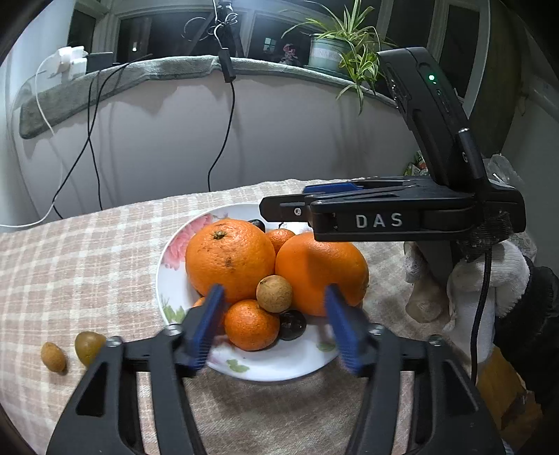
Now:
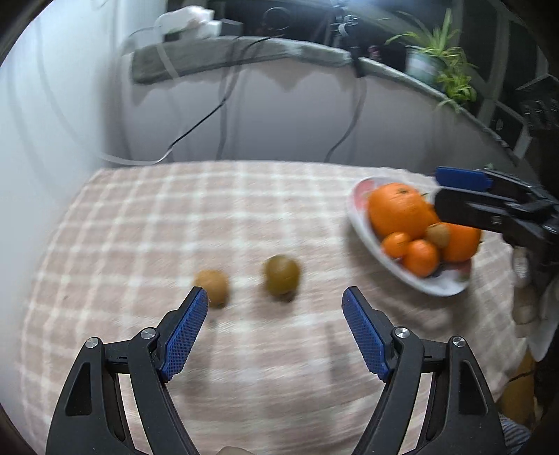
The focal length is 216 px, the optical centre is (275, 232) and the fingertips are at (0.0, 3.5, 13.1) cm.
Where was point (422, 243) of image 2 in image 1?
[249, 307]
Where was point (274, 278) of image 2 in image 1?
[81, 354]
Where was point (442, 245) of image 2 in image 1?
[274, 309]
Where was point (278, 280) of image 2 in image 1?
[83, 356]
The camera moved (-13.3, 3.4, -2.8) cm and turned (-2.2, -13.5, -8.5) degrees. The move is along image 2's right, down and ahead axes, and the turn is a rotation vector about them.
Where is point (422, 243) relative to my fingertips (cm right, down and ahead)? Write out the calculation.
Same point in image 1: (249, 307)
Lens distortion: too large to triangulate
Depth by eye ~ 16.9 cm
Right of the camera ~ 13.9 cm
Down from the camera ~ 1.0 cm
From the fingertips = (right, down, depth) - fingertips = (13.9, 1.0, 16.9) - (0.0, 3.5, 13.1) = (13.9, -2.5, 3.8) cm
Between the fingers? no
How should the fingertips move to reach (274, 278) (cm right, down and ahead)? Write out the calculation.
Same point in image 1: (81, 354)
Lens distortion: too large to triangulate
Depth by eye ~ 15.5 cm
Right of the camera = (x - centre x) * depth / focal length = (274 - 275) * 15.5 / 216 = -0.1 cm
Down from the camera = (y - centre y) * depth / focal length = (278 - 232) * 15.5 / 216 = 3.3 cm
From the fingertips = (right, down, depth) - fingertips = (-0.1, 3.3, 15.5) - (0.0, 3.5, 13.1) = (-0.1, -0.2, 2.4) cm
Between the fingers? no
